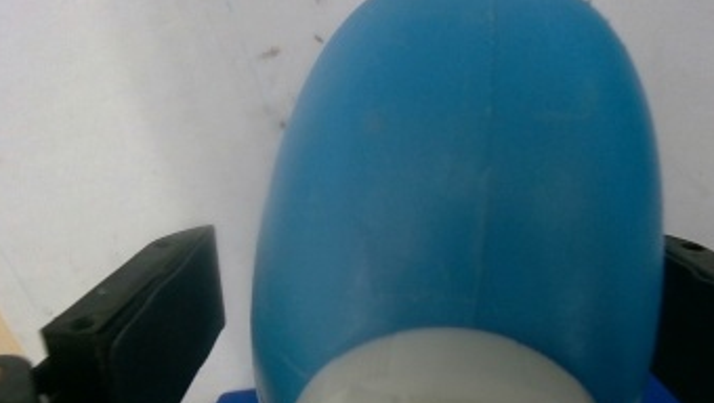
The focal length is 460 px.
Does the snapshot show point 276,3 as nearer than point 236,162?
Yes

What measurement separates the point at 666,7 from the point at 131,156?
24.7 centimetres

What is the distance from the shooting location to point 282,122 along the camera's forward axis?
21.4cm

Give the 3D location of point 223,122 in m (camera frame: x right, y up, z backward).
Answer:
(-0.063, 0.037, -0.218)

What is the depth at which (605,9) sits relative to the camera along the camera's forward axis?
17.9cm

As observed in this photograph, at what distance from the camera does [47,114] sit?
0.754 ft

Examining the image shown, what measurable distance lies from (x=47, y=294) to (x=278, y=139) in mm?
176

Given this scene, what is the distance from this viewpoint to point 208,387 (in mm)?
276

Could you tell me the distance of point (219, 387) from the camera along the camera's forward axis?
10.82 inches

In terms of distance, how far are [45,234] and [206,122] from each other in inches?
4.76

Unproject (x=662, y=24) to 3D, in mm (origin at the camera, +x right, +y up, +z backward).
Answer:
(122, 71, -178)

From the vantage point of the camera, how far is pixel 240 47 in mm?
205

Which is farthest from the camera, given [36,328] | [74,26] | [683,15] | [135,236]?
[36,328]

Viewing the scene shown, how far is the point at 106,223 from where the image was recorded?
24.7cm

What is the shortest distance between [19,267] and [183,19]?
178mm

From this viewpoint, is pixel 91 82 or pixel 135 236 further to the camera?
pixel 135 236

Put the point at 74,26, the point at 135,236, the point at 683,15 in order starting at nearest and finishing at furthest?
1. the point at 683,15
2. the point at 74,26
3. the point at 135,236

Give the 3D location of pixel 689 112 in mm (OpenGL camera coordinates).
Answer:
(140, 38, -187)

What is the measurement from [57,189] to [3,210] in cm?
3.9

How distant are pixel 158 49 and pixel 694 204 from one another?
25.3 cm

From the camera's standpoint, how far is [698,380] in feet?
0.24

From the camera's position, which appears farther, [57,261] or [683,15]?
[57,261]

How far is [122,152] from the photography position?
231mm
